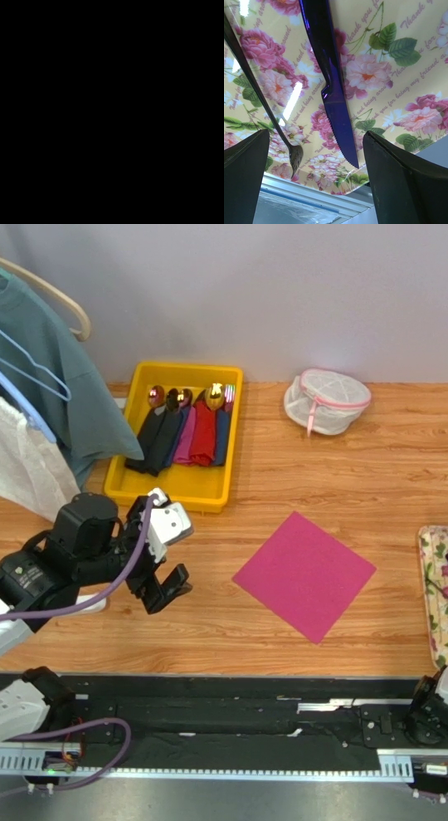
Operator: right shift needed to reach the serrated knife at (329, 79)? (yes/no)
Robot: yes
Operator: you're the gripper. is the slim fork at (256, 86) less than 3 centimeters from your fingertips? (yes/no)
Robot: no
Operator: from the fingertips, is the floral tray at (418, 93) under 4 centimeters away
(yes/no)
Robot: no
